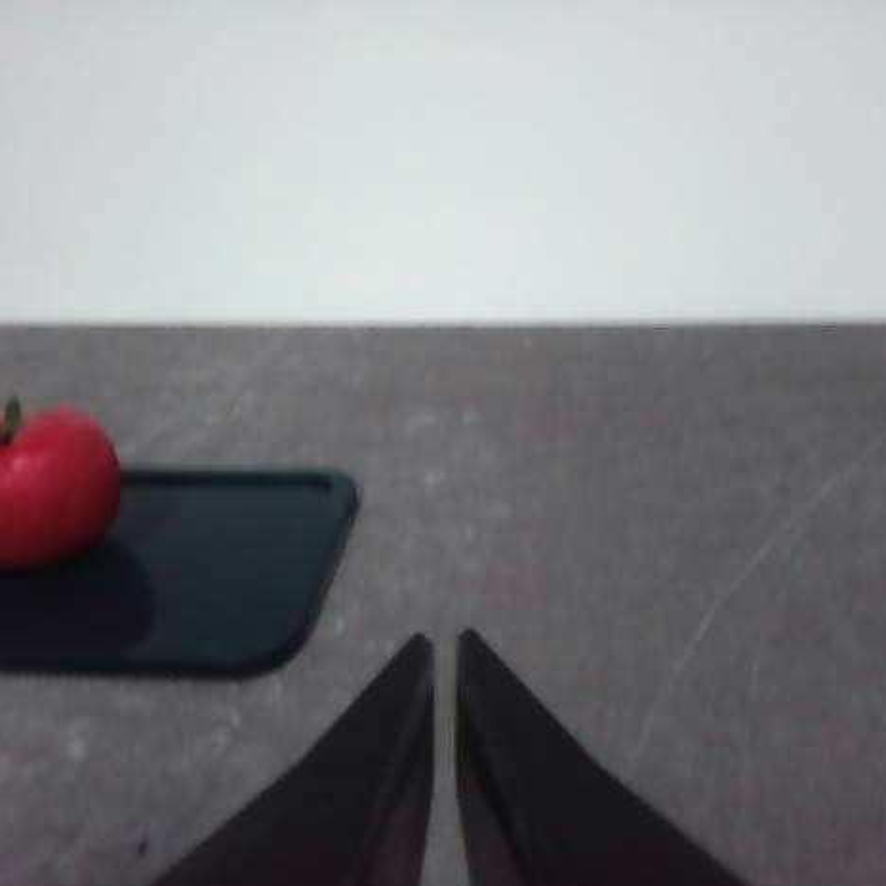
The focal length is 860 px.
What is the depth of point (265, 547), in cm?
41.2
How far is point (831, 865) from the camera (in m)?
0.252
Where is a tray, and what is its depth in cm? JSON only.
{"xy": [237, 574], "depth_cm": 39.2}
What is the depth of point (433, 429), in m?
0.534
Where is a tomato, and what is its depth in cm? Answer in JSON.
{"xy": [21, 486], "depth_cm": 36.9}
